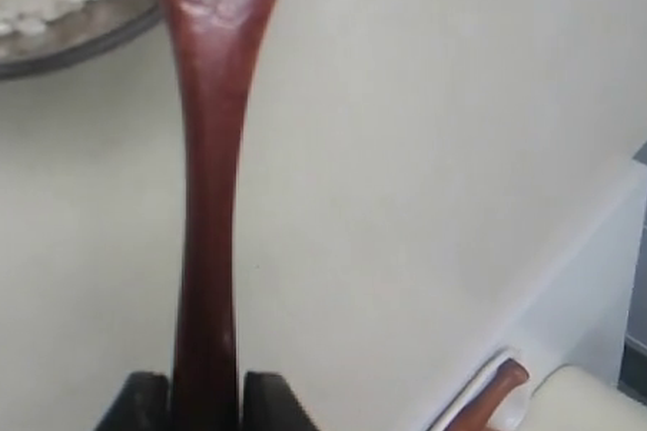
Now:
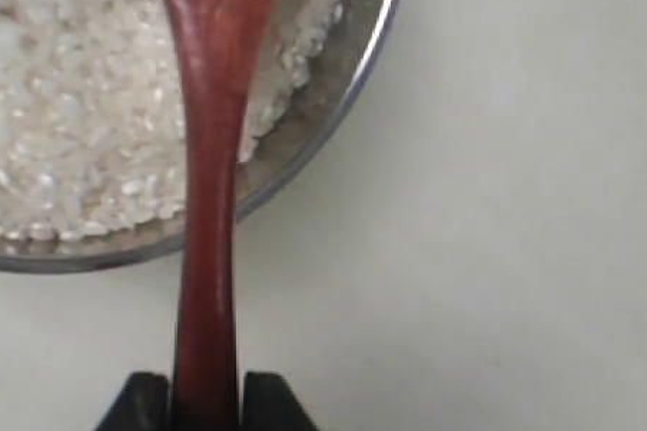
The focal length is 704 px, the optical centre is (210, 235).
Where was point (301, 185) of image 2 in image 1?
[124, 50]
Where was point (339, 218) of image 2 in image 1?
[155, 96]
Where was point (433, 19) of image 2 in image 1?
out of view
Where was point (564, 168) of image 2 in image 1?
[360, 97]
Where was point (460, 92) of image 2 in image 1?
out of view
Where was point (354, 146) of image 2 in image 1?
hidden
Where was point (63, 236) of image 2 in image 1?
out of view
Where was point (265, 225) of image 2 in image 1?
[78, 85]
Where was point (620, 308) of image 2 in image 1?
[368, 234]
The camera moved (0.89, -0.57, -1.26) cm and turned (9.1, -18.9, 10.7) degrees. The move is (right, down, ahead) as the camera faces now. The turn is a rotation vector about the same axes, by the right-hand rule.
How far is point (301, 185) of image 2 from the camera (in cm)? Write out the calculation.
Match in image 1: (124, 50)
Lens distortion: small
With the camera's turn undone = (124, 50) rotated by (-9.1, 18.9, -10.7) degrees = (335, 162)
Parallax in x = 335 - 301 = 34 px
Pixels from centre = 335 - 210 = 125 px
Depth = (focal length * move right - pixels from centre * move ahead) / parallax = (704 * 0.89 - 125 * (-1.26)) / 34 = (626.56 - (-157.5)) / 34 = 784.06 / 34 = 23.1 cm
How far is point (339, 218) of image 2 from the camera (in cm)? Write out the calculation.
Match in image 1: (155, 96)
Lens distortion: small
With the camera's turn undone = (155, 96) rotated by (-9.1, 18.9, -10.7) degrees = (374, 199)
Parallax in x = 374 - 339 = 35 px
Pixels from centre = 374 - 210 = 164 px
Depth = (focal length * move right - pixels from centre * move ahead) / parallax = (704 * 0.89 - 164 * (-1.26)) / 35 = (626.56 - (-206.64)) / 35 = 833.2 / 35 = 23.8 cm
